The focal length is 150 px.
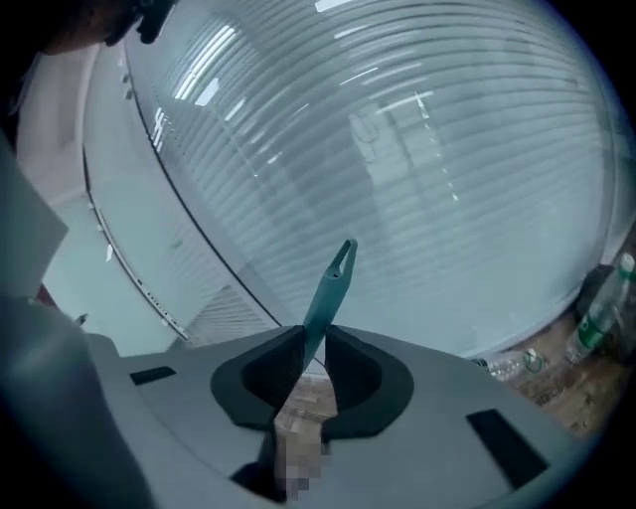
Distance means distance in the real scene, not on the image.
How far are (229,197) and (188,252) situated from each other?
0.770ft

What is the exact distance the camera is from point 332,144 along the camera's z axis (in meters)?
0.165

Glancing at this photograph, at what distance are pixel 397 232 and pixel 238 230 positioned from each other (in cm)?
27.4

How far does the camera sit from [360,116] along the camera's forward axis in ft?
0.459

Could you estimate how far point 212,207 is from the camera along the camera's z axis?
24.6cm

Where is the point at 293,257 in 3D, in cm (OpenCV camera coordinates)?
(-4.5, 1.1, 27.0)

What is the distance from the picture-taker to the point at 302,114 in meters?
0.150

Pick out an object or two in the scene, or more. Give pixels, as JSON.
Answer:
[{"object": "blind-covered glass wall", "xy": [397, 149]}]

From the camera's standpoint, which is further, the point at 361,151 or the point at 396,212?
the point at 396,212

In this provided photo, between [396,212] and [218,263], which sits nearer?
[396,212]

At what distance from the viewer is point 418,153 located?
14.8 cm

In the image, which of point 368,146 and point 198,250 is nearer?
point 368,146

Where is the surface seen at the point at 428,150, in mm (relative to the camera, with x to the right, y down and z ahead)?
(139, -128, 143)

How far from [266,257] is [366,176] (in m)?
0.223

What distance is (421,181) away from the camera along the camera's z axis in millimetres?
165

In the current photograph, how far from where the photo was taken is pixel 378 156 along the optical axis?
162mm

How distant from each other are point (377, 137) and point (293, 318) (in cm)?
40.7

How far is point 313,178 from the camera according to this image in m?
0.192
